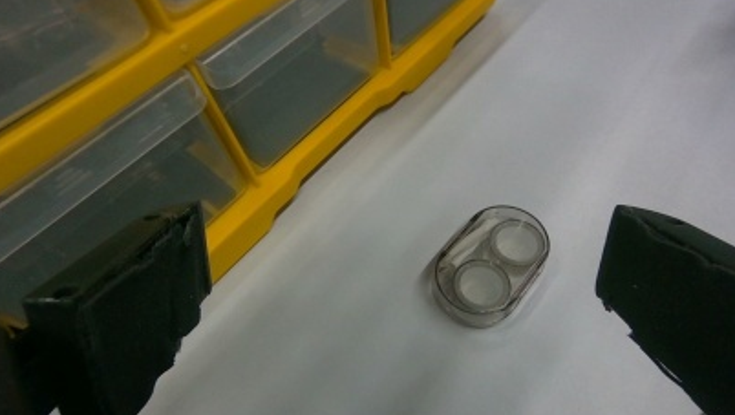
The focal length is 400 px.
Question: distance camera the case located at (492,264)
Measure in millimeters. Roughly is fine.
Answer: 190 millimeters

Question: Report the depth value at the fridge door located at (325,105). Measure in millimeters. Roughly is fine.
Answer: The camera can't see the fridge door from here.

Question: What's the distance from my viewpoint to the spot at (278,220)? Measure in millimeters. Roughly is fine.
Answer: 240 millimeters

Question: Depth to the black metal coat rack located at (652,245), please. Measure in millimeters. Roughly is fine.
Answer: The camera can't see the black metal coat rack from here.

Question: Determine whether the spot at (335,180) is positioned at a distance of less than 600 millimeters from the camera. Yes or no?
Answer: yes

